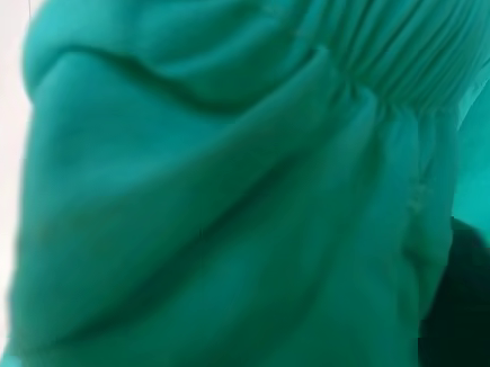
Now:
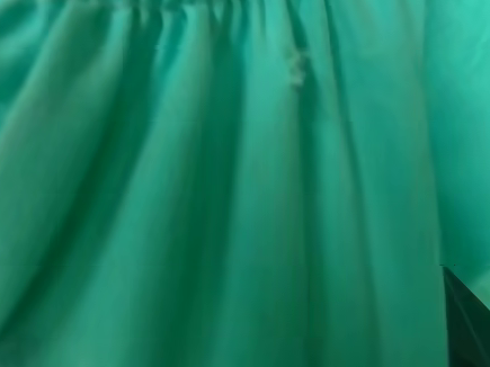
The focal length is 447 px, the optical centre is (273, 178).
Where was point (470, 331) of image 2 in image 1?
on the gripper
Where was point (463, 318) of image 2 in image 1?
on the gripper
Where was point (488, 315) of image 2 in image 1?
on the gripper
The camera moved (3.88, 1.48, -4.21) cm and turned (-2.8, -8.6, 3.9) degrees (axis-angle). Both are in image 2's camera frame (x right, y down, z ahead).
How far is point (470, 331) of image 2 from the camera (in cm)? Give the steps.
Same point in image 1: it moves with the camera, so can't triangulate
Depth ≈ 6.4 cm
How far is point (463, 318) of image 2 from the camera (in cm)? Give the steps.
Same point in image 1: it moves with the camera, so can't triangulate
Depth ≈ 6.6 cm
